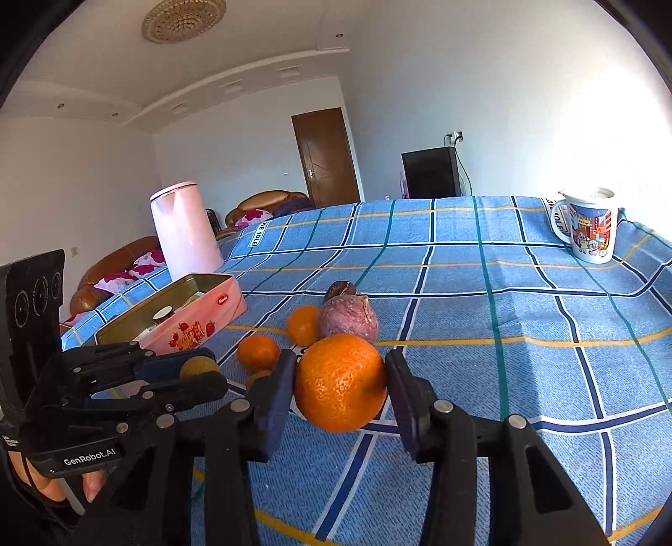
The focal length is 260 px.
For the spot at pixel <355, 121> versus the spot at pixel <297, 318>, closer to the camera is the spot at pixel <297, 318>.
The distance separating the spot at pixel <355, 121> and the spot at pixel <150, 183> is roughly 3.57 m.
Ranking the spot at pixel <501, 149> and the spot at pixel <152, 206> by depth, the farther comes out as the spot at pixel <501, 149>.
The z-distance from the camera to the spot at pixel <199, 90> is 2.56 m.
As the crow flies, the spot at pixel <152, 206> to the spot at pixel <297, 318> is 0.47 m.
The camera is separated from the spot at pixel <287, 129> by 3.75 m.
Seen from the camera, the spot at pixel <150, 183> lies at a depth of 3.24 m.
